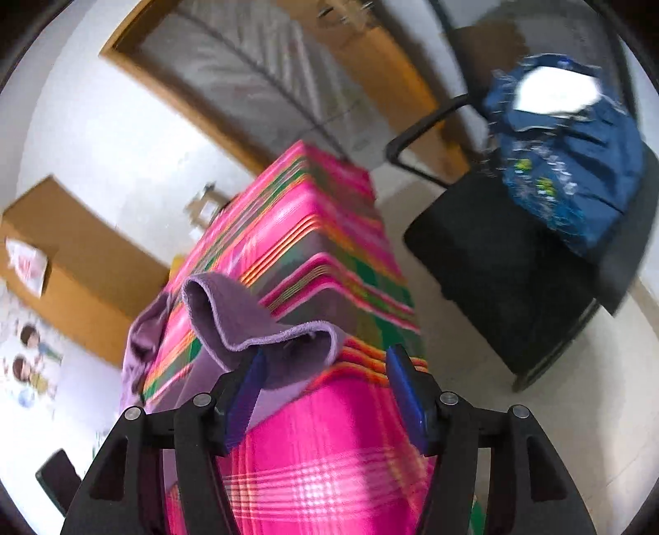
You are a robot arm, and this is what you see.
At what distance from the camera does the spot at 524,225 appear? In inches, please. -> 14.1 in
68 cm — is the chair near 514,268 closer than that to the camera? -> yes
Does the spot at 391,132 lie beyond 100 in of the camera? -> no
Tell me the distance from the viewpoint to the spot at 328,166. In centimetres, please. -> 47.1 cm
